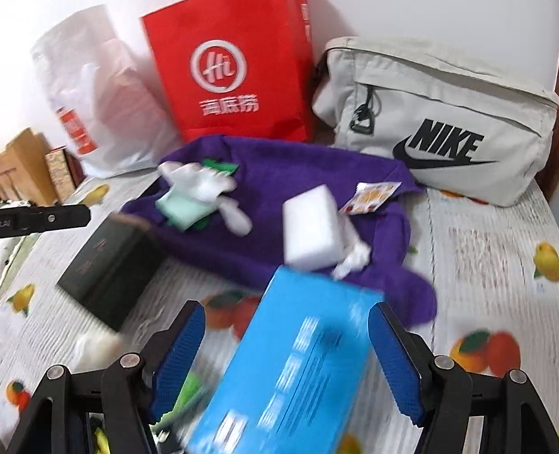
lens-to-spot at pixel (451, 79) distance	25.2 cm
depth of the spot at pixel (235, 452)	12.5 cm
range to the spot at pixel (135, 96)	39.1 cm
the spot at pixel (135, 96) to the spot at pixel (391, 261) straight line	46.0 cm
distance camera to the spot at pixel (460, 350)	19.1 cm
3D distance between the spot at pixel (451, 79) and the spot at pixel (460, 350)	29.8 cm
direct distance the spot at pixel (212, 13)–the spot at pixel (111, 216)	29.6 cm
